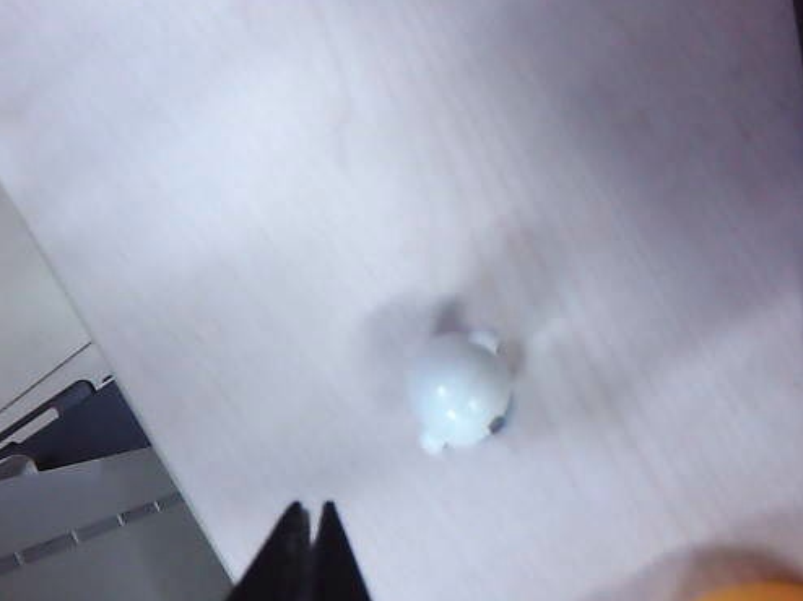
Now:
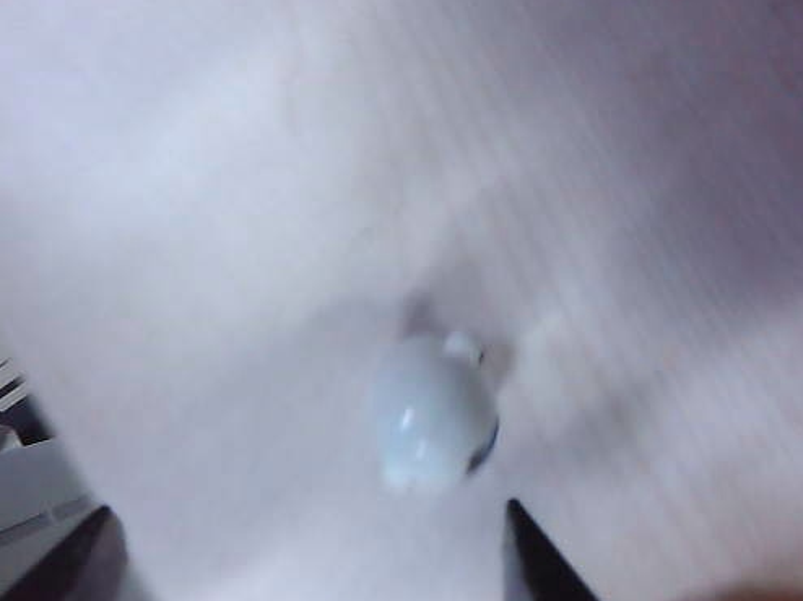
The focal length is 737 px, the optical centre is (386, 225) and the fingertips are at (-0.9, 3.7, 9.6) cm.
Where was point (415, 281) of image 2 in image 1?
[443, 291]
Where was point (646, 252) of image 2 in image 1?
[632, 270]
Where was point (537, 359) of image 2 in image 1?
[543, 355]
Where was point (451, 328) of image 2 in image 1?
[473, 327]
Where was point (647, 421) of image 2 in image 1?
[633, 408]
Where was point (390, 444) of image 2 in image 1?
[426, 417]
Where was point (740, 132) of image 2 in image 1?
[708, 173]
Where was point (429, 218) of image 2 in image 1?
[455, 240]
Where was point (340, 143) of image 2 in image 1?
[381, 180]
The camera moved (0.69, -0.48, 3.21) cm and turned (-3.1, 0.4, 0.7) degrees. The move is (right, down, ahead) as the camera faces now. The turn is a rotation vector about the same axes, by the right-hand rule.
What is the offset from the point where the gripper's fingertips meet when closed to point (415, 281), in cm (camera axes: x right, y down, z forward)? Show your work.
In image 1: (443, 291)
Lens distortion: small
Without the rotation = (443, 291) rotated by (3.1, -0.4, -0.7) degrees = (438, 250)
Disparity in y = 250 - 281 = -31 px
Pixels from centre = 250 - 225 = 25 px
Depth = (focal length × move down - pixels from centre × move ahead) / disparity = (737 × (-0.48) - 25 × 3.21) / (-31) = (-353.76 - 80.25) / (-31) = -434.01 / (-31) = 14.0 cm
Right of the camera = (x - centre x) × depth / focal length = (415 - 386) × 14.0 / 737 = 0.6 cm
Down from the camera = (y - centre y) × depth / focal length = (281 - 225) × 14.0 / 737 = 1.1 cm
Offset = (right, down, depth) - fingertips = (0.6, 1.1, 14.0) - (-0.9, 3.7, 9.6) = (1.5, -2.6, 4.4) cm
Would the fingertips close on that exact spot? no
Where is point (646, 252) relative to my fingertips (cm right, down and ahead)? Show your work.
In image 1: (632, 270)
Lens distortion: small
Without the rotation = (632, 270) rotated by (3.1, -0.4, -0.7) degrees = (626, 227)
Disparity in y = 227 - 252 = -25 px
Pixels from centre = 227 - 225 = 2 px
Depth = (focal length × move down - pixels from centre × move ahead) / disparity = (737 × (-0.48) - 2 × 3.21) / (-25) = (-353.76 - 6.42) / (-25) = -360.18 / (-25) = 14.4 cm
Right of the camera = (x - centre x) × depth / focal length = (646 - 386) × 14.4 / 737 = 5.1 cm
Down from the camera = (y - centre y) × depth / focal length = (252 - 225) × 14.4 / 737 = 0.5 cm
Offset = (right, down, depth) - fingertips = (5.1, 0.5, 14.4) - (-0.9, 3.7, 9.6) = (6.0, -3.2, 4.8) cm
Would the fingertips close on that exact spot? no
